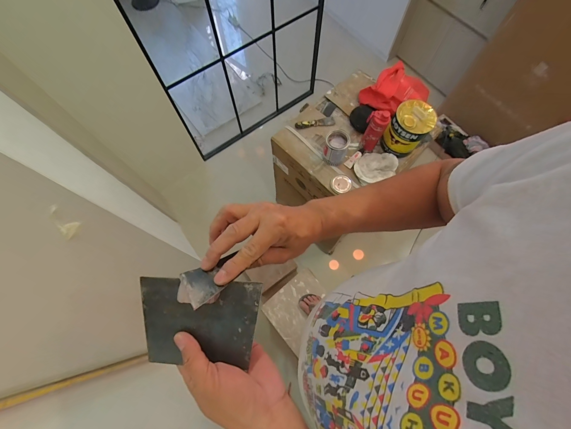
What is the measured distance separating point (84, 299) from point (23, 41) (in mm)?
1799

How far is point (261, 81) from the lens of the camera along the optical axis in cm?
218.7

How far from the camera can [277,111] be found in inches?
86.29

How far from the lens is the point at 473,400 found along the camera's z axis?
0.173 metres

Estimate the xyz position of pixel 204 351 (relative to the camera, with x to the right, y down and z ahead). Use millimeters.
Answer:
(-89, 150, 290)

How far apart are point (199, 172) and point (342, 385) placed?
1.951 meters

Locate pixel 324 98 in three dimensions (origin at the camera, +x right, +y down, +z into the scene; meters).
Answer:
(0.185, -0.551, 1.262)

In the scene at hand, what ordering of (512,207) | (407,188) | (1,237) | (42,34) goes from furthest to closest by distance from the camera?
(42,34)
(1,237)
(407,188)
(512,207)

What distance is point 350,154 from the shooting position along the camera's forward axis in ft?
3.863

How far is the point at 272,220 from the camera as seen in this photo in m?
0.305

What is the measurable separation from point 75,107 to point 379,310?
2.135 meters

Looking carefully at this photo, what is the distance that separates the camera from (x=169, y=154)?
6.281 feet

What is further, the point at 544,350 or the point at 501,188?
the point at 501,188

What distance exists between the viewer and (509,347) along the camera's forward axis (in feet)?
0.549

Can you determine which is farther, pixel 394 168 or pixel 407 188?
pixel 394 168

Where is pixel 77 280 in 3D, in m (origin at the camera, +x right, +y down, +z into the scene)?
(-0.411, 0.130, 0.523)

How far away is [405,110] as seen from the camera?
40.24 inches

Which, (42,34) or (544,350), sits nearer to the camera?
(544,350)

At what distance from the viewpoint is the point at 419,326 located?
0.234 meters

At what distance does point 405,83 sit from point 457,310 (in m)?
1.200

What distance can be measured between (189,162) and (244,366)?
6.257 feet

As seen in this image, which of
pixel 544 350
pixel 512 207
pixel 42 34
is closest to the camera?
pixel 544 350

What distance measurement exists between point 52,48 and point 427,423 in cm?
223.5
